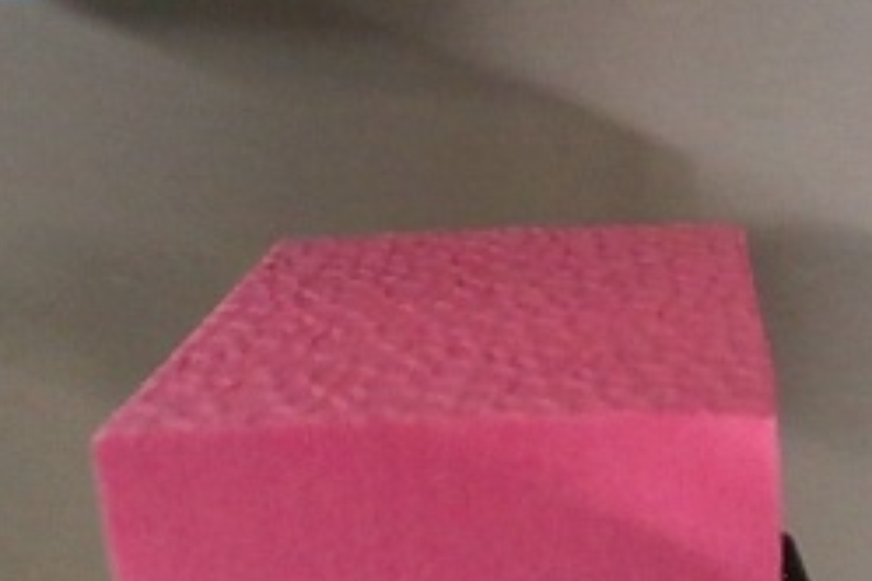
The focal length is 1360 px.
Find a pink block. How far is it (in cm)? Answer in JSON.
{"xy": [443, 498], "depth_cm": 10.8}
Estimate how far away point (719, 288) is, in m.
0.142
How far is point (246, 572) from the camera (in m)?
0.111
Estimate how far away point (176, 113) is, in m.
0.205
